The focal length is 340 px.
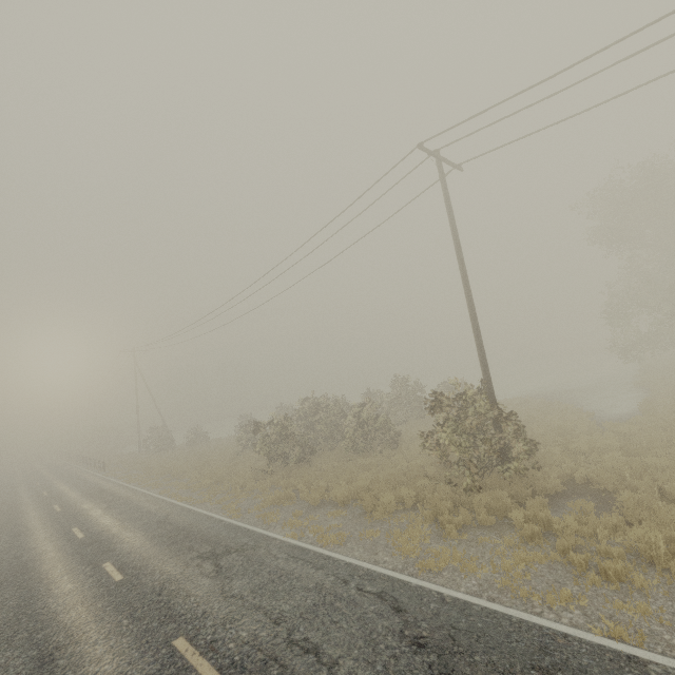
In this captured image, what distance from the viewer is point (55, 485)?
2647cm

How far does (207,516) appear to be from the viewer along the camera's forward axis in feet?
43.3

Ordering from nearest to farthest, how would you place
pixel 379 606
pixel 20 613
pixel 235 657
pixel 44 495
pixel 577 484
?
pixel 235 657 < pixel 379 606 < pixel 20 613 < pixel 577 484 < pixel 44 495

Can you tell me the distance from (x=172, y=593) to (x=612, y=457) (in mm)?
13553

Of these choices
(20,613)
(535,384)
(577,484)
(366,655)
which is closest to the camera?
(366,655)

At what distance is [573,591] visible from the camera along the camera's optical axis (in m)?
6.10

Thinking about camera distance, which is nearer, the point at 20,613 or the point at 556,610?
the point at 556,610

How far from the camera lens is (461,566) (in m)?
7.19

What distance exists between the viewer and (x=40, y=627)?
304 inches

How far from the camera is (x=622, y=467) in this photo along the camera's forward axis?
998 centimetres

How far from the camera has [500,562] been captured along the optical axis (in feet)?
23.9

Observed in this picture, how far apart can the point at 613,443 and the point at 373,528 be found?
30.3 feet

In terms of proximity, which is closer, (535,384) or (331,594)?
(331,594)

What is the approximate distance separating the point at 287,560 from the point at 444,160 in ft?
46.5

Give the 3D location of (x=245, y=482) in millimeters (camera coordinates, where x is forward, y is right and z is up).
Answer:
(16875, -4614, -7251)

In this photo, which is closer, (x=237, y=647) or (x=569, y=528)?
(x=237, y=647)

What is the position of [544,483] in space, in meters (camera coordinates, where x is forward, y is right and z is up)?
(10.52, 6.46, -4.55)

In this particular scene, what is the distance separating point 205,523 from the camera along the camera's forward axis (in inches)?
487

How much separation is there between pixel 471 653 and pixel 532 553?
3263 millimetres

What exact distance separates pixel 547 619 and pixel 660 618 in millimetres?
1588

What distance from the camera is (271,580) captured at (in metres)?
7.83
